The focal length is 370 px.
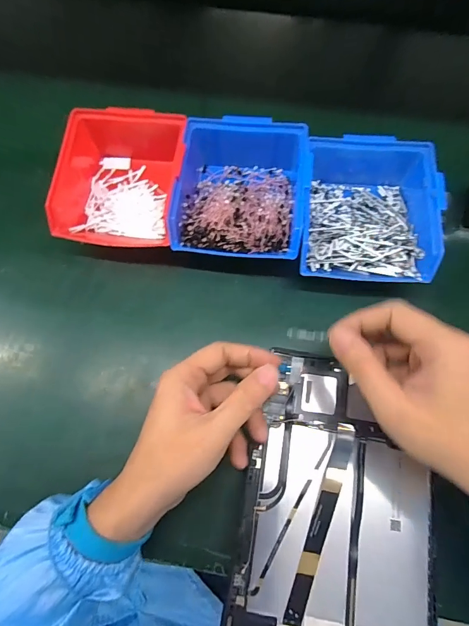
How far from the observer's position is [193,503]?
325 mm

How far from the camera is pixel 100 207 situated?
40.5 cm

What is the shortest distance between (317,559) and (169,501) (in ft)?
0.43

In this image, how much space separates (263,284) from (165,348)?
12.1 centimetres

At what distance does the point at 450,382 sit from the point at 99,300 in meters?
0.31

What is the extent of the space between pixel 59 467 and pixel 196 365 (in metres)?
0.17

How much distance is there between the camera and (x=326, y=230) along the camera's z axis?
1.215 feet

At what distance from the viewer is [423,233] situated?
0.35m

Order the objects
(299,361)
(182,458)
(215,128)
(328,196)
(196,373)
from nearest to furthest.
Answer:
1. (182,458)
2. (196,373)
3. (299,361)
4. (215,128)
5. (328,196)

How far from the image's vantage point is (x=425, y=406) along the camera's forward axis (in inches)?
8.80

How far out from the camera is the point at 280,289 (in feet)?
1.26

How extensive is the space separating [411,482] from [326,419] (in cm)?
8.0

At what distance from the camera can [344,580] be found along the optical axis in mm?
279

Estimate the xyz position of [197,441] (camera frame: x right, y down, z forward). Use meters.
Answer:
(-0.024, 0.082, 0.238)

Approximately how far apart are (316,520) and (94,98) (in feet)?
3.33

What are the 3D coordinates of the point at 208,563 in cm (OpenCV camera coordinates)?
(-2.1, 20.5, 30.4)

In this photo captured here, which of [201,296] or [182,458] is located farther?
[201,296]

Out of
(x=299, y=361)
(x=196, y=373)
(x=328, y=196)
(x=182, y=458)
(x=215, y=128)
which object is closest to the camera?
(x=182, y=458)

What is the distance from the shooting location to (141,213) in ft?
1.28

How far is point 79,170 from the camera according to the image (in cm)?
41.2

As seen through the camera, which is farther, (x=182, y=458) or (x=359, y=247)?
(x=359, y=247)

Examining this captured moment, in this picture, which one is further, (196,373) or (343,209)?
(343,209)

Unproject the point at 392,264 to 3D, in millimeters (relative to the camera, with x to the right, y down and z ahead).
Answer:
(150, -46, 352)
